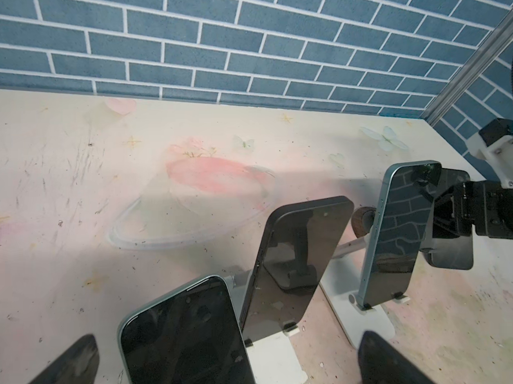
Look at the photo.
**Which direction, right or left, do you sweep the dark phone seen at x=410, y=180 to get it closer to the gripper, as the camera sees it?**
left

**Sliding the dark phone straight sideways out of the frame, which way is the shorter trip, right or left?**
right

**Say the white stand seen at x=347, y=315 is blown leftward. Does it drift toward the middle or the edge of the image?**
the middle

